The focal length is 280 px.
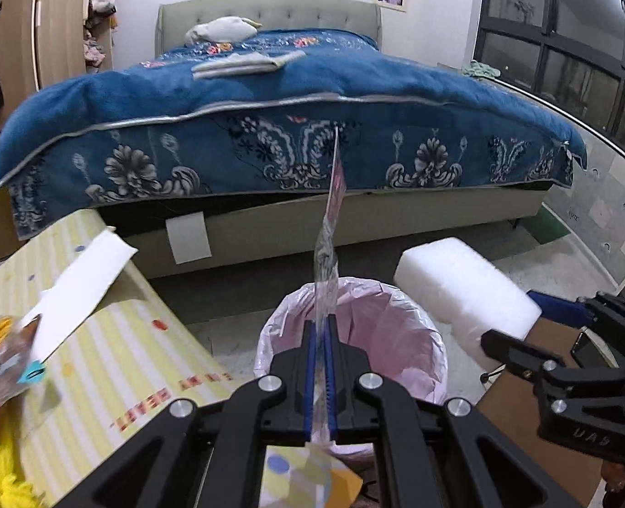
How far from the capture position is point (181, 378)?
17.8 centimetres

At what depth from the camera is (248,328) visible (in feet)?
2.22

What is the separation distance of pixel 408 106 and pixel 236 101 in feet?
1.02

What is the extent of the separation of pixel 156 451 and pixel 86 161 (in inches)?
20.02

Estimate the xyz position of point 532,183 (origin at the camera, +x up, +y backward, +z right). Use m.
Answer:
(0.270, -0.796, 0.821)

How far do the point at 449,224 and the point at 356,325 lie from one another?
51.7 cm

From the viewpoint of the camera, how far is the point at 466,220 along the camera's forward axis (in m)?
0.82

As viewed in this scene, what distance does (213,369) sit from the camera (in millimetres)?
212

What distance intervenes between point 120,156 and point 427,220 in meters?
0.76

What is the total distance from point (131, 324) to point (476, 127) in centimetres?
72.0

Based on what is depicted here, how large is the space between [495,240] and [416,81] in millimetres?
869

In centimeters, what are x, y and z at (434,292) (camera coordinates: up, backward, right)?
(-2.5, -16.9, 7.9)

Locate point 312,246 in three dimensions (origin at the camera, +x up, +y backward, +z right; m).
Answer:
(0.020, -0.694, 0.000)

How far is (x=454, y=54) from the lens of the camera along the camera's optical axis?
170.4 centimetres

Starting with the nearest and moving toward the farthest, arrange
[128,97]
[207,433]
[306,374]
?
[207,433], [306,374], [128,97]

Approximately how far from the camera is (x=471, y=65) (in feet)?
5.26

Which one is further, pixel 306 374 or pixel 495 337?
pixel 495 337

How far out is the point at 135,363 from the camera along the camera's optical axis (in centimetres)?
17.1

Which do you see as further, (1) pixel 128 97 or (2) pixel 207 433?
(1) pixel 128 97

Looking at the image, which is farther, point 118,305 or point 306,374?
point 118,305

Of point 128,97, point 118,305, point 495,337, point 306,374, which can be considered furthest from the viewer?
point 128,97

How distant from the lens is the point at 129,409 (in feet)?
0.47

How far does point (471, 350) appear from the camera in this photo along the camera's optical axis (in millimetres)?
144
